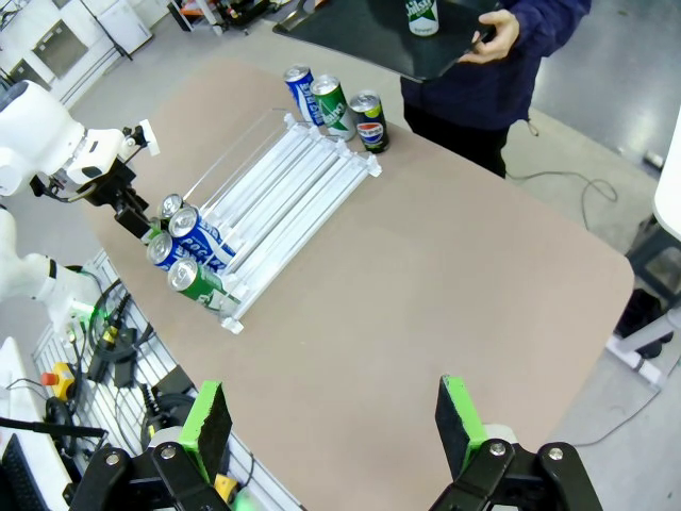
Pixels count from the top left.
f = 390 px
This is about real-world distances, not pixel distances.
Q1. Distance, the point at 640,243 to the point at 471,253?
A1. 44.4 inches

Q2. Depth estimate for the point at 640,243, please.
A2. 46.2 inches

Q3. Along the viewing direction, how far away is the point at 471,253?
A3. 22.4 inches

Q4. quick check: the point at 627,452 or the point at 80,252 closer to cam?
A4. the point at 627,452

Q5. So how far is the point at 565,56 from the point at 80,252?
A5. 128.3 inches

